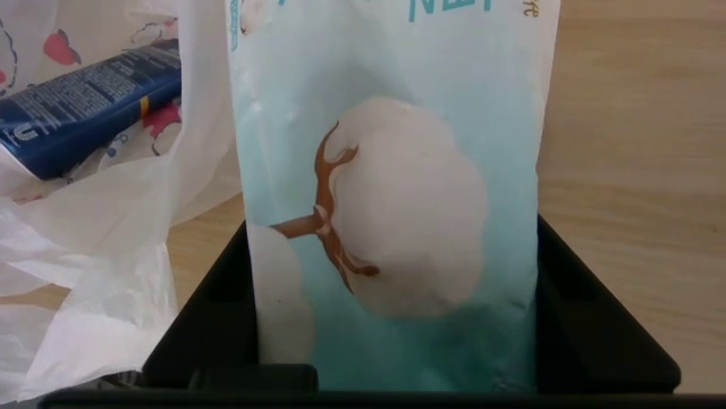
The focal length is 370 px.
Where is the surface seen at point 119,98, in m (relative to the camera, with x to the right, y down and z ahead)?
(-0.161, -0.073, 0.247)

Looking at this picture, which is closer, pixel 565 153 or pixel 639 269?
pixel 639 269

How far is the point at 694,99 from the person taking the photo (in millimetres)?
176

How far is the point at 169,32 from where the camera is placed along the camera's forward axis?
1.040ft

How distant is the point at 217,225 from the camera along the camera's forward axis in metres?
0.192

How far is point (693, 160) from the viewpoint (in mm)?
158

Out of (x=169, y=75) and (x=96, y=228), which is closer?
(x=96, y=228)

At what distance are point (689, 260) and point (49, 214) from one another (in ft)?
0.832

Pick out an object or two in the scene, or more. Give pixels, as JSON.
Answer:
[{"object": "pale blue-and-white soft tissue pack", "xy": [397, 205]}]

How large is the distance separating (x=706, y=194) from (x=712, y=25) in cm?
11.7

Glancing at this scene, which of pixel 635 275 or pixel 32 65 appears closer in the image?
pixel 635 275

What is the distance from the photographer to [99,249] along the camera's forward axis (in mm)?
132

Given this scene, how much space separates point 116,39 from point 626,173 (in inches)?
15.57

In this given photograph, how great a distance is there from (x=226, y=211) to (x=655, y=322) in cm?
19.1

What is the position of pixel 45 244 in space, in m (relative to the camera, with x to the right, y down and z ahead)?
(-0.121, 0.015, 0.142)

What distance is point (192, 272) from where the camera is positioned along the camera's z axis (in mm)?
181

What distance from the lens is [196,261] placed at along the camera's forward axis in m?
0.184

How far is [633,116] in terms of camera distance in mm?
177
